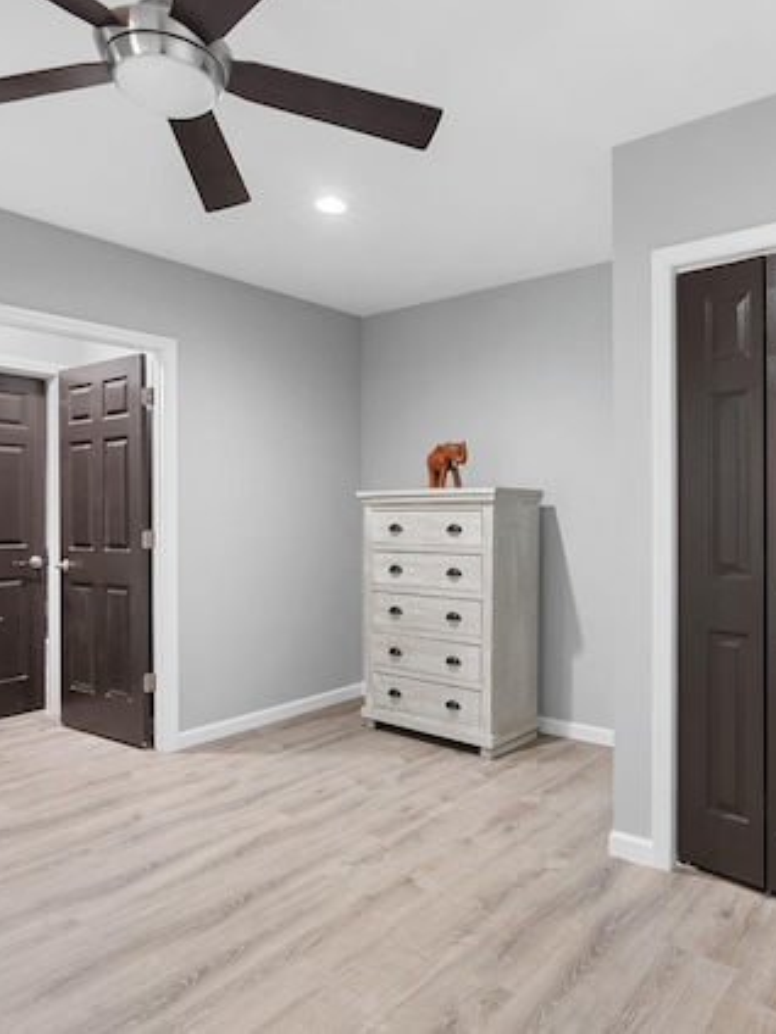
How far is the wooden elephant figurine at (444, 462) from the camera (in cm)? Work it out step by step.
Edge pixels: (444, 442), (444, 487)
Physical size ≈ 24.8 cm
Apparent size = 487 − 442 = 45 px
Focal length ≈ 760 px
Distance = focal length × physical size ÷ apparent size = 760 × 24.8 ÷ 45 = 418.8 cm
